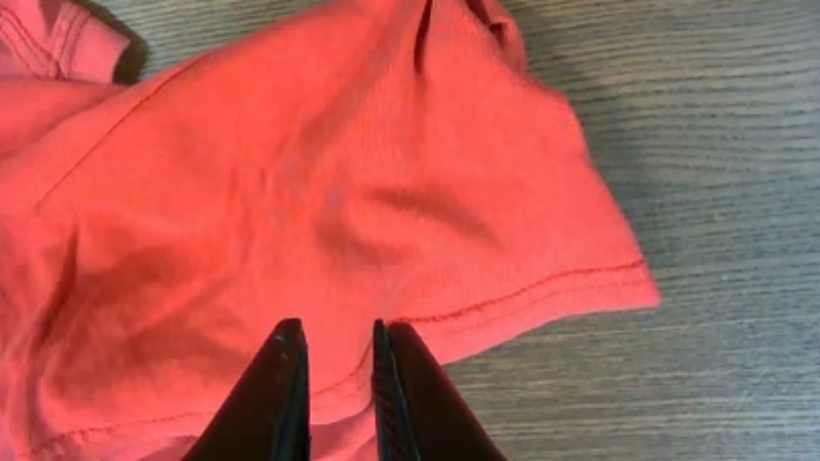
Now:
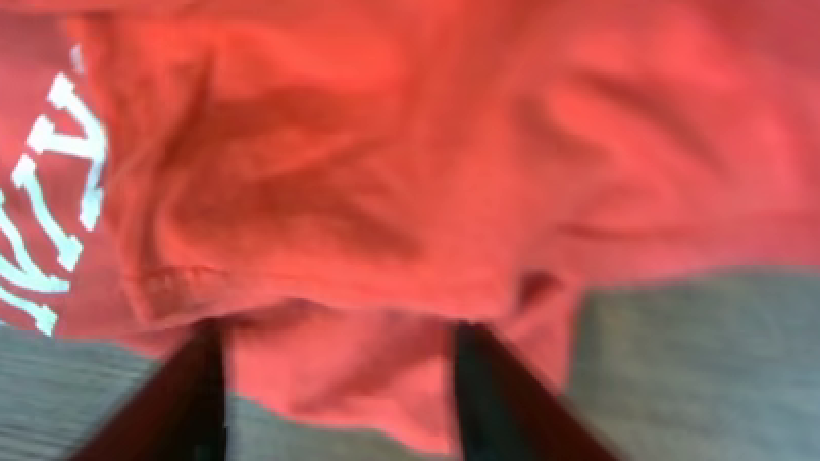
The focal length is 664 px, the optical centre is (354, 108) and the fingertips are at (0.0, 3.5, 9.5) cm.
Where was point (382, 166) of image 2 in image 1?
[231, 302]
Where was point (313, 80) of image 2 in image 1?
[163, 240]
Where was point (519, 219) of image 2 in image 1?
[350, 323]
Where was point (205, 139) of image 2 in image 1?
[75, 311]
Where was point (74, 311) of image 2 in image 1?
out of view
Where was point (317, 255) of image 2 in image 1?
[186, 394]
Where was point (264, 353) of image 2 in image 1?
out of view
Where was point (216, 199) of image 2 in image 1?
[91, 363]
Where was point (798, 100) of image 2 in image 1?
[541, 179]
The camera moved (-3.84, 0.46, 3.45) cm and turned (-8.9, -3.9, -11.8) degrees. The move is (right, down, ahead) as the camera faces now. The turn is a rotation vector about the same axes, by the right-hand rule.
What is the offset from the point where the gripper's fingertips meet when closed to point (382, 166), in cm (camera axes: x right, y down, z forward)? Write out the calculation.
In image 1: (231, 302)
Lens distortion: small
Corrected for the turn = (231, 302) rotated by (8.9, 3.9, 11.8) degrees = (255, 170)
Shift in x = 255 - 382 = -127 px
Pixels from centre = 255 - 354 = -99 px
Depth = (focal length * move right - pixels from centre * move ahead) / shift = (664 * (-3.84) - (-99) * 3.45) / (-127) = (-2549.76 - (-341.55)) / (-127) = -2208.21 / (-127) = 17.4 cm
Right of the camera = (x - centre x) * depth / focal length = (382 - 354) * 17.4 / 664 = 0.7 cm
Down from the camera = (y - centre y) * depth / focal length = (166 - 108) * 17.4 / 664 = 1.5 cm
From the fingertips = (right, down, depth) - fingertips = (0.7, 1.5, 17.4) - (0.0, 3.5, 9.5) = (0.7, -2.0, 7.9) cm
Between the fingers? no
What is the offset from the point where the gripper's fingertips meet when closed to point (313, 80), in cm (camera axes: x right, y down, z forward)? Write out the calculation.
In image 1: (163, 240)
Lens distortion: small
Corrected for the turn = (163, 240) rotated by (8.9, 3.9, 11.8) degrees = (201, 99)
Shift in x = 201 - 313 = -112 px
Pixels from centre = 201 - 354 = -153 px
Depth = (focal length * move right - pixels from centre * move ahead) / shift = (664 * (-3.84) - (-153) * 3.45) / (-112) = (-2549.76 - (-527.85)) / (-112) = -2021.91 / (-112) = 18.1 cm
Right of the camera = (x - centre x) * depth / focal length = (313 - 354) * 18.1 / 664 = -1.1 cm
Down from the camera = (y - centre y) * depth / focal length = (80 - 108) * 18.1 / 664 = -0.8 cm
From the fingertips = (right, down, depth) - fingertips = (-1.1, -0.8, 18.1) - (0.0, 3.5, 9.5) = (-1.1, -4.3, 8.6) cm
Between the fingers? no
